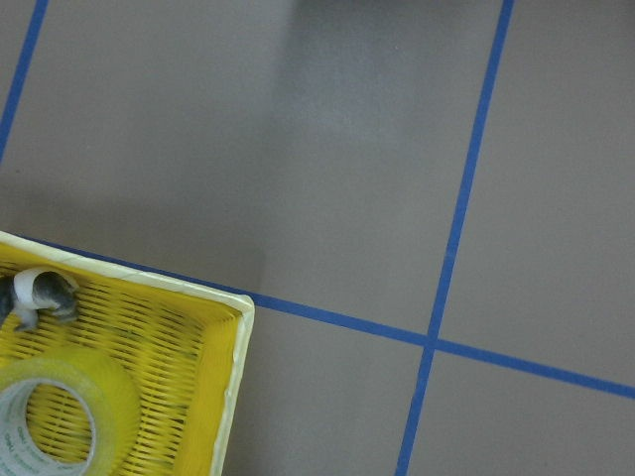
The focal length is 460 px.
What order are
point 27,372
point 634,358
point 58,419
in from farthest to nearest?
1. point 634,358
2. point 58,419
3. point 27,372

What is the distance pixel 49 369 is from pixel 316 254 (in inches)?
8.70

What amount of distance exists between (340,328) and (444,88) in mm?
239

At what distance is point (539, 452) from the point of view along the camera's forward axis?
1.290ft

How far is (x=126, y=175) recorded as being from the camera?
0.399 metres

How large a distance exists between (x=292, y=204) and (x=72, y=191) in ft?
0.621

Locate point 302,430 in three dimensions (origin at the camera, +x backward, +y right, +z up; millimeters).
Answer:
(-381, -13, -162)

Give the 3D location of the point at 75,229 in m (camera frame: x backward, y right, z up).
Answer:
(-0.391, -0.207, 0.006)

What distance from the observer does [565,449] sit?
39.5 centimetres

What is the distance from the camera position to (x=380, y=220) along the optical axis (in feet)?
1.336

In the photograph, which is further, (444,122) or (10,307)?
(444,122)

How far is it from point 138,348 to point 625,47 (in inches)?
20.71

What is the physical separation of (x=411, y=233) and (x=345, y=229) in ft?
0.193

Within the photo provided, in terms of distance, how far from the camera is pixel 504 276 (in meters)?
0.409

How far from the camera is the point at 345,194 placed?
0.408 m

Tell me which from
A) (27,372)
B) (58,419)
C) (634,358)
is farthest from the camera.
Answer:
(634,358)

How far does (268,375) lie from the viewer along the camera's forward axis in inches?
15.14

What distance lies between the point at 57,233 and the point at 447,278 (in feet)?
1.117

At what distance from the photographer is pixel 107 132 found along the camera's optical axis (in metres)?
0.402

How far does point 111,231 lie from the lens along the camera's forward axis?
0.393 meters

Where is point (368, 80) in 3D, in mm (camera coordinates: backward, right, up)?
(-420, 47, 143)

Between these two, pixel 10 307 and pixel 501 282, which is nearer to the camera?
pixel 10 307
